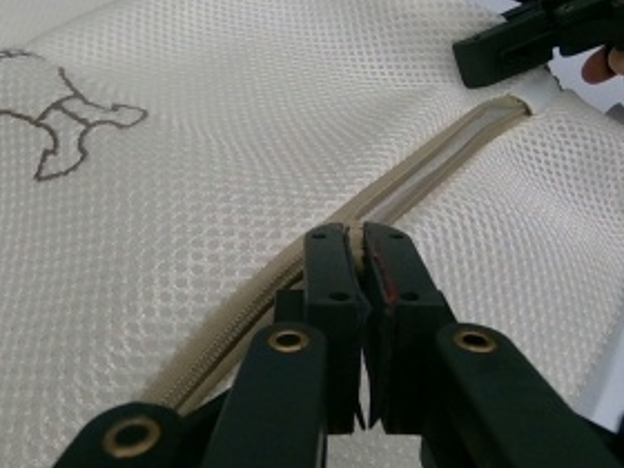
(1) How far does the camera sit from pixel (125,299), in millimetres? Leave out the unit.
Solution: 149
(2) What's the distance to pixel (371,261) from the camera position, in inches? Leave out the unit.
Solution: 3.8
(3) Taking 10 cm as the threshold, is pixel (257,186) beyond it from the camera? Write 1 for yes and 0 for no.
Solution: 1
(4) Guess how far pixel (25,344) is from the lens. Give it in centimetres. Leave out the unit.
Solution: 15.3
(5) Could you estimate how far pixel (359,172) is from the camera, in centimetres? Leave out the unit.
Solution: 18.9
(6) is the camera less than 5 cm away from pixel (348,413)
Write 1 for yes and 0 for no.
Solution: 0
